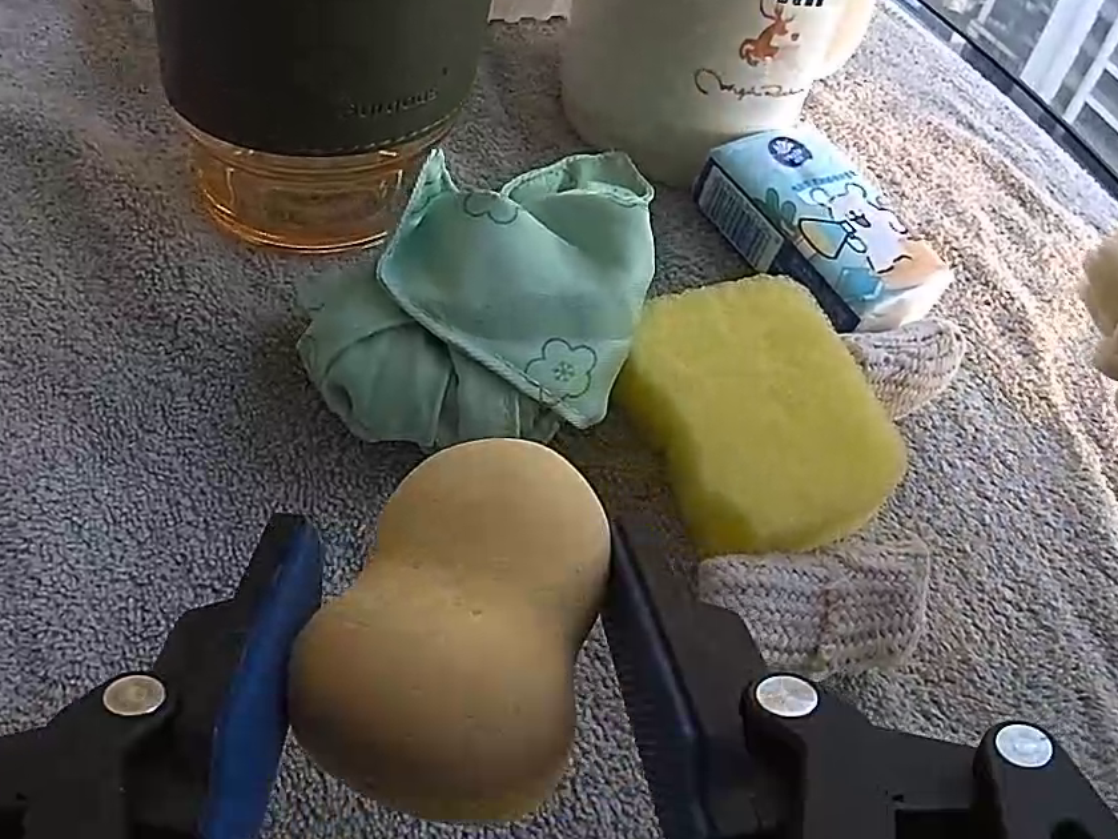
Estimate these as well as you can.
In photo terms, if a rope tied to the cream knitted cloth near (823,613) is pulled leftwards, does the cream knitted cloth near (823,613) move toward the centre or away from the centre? Toward the centre.
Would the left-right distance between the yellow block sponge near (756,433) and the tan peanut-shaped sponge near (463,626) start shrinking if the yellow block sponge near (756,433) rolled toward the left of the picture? Yes.
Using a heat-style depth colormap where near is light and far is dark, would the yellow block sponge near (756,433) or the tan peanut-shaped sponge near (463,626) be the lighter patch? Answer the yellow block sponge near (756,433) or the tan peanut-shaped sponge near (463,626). The tan peanut-shaped sponge.
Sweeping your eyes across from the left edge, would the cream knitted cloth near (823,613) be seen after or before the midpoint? After.
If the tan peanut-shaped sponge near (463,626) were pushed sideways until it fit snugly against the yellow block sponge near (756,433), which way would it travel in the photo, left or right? Right.
